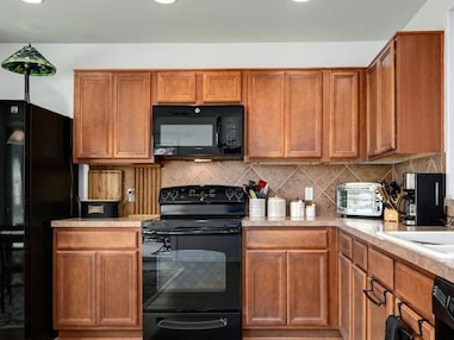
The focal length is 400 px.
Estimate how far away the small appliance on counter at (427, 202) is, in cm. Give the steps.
Edges: (424, 172), (424, 226)
Physical size ~ 33.2 cm
Size in pixels = 226 - 172 = 54 px
Distance from the camera = focal length * physical size / size in pixels = 400 * 33.2 / 54 = 245.9 cm
